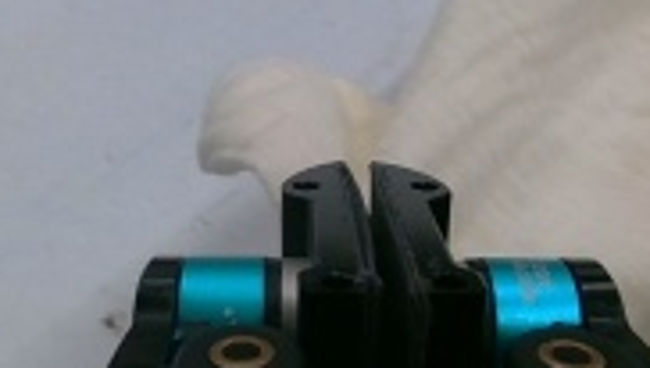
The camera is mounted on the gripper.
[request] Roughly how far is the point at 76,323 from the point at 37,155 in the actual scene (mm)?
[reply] 63 mm
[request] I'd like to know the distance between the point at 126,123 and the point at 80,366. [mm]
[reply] 87 mm
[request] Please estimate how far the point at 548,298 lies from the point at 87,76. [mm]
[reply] 217 mm
